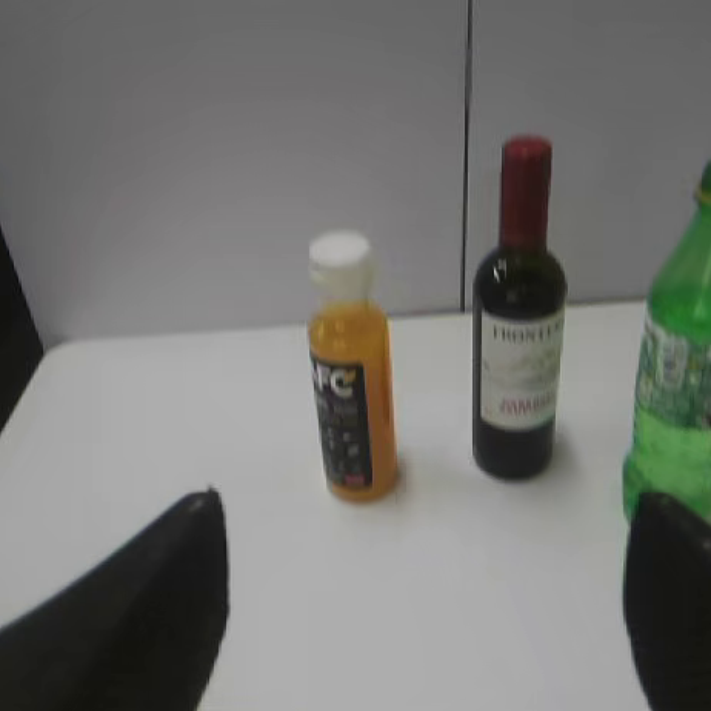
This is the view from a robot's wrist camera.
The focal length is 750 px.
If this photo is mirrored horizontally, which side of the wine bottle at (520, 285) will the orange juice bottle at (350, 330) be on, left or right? right
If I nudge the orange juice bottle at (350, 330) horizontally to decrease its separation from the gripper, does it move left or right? right
